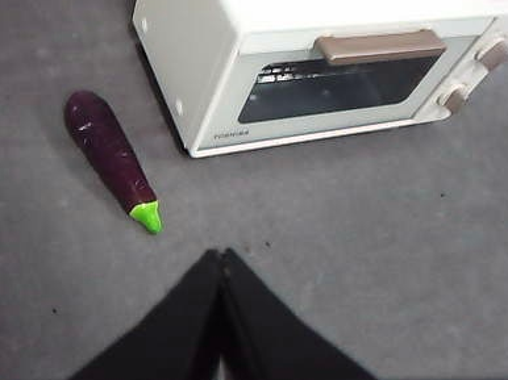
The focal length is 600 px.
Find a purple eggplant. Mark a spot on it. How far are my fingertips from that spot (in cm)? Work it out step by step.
Where the fingertips would meet: at (223, 291), depth ≈ 12.3 cm
Purple eggplant: at (94, 126), depth ≈ 58.1 cm
Forward = object depth − fingertip depth = 58.1 − 12.3 = 45.8 cm
Right of the fingertips ≈ -12.3 cm
Down from the fingertips ≈ -5.1 cm
Straight-line distance = √(forward² + right² + down²) = √(45.8² + (-12.3)² + (-5.1)²) = 47.7 cm
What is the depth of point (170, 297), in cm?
10.5
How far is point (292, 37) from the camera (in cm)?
49.8
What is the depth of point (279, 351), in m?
0.085
